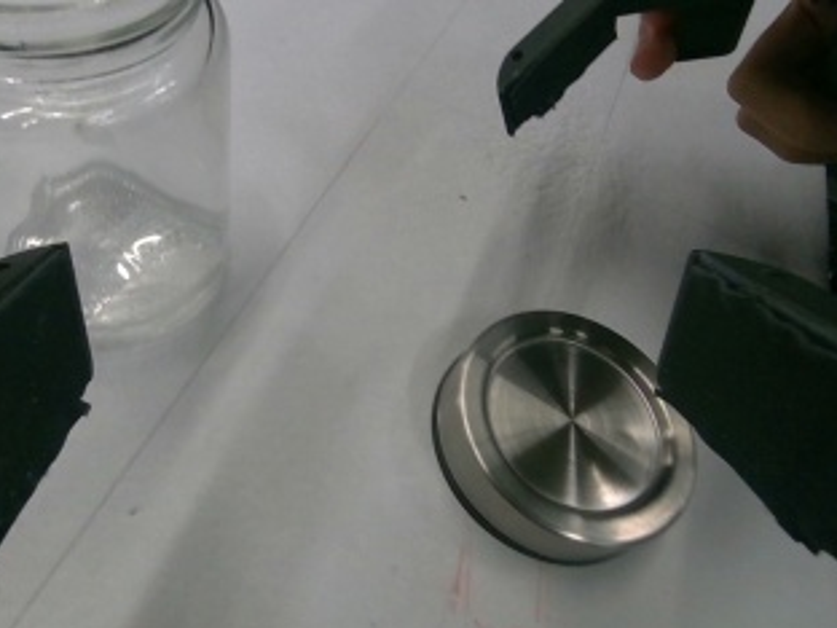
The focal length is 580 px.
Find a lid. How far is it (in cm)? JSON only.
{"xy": [570, 436], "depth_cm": 16.4}
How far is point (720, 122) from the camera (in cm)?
29.3
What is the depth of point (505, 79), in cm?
15.6
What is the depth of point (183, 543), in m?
0.15
